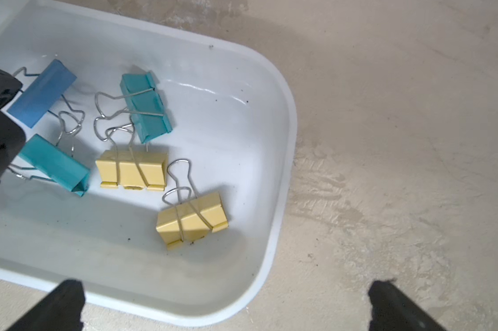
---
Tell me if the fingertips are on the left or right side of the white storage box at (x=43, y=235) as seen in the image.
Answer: right
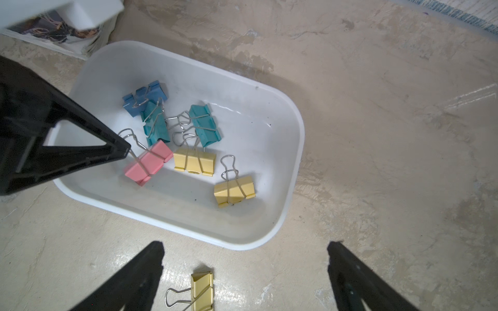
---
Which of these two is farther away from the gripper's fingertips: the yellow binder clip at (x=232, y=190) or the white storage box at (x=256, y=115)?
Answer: the white storage box
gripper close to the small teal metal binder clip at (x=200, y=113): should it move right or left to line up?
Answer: left
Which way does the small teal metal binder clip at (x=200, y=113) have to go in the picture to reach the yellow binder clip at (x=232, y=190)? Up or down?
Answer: down
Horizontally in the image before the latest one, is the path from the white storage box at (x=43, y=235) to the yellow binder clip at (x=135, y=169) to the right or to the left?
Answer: right
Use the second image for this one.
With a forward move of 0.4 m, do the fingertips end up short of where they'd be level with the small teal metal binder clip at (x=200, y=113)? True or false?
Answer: false
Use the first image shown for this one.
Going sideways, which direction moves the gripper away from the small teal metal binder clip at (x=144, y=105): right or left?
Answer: right
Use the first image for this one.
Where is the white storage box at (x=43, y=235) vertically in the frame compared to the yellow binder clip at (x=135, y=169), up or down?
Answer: down
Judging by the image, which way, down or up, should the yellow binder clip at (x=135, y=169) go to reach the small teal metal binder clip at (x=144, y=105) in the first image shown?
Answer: up
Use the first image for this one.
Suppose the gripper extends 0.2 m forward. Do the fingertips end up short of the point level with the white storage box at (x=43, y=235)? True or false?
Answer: false
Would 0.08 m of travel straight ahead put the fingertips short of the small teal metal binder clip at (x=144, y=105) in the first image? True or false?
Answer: true
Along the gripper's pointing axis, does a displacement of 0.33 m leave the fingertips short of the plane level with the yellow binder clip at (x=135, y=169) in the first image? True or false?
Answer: false
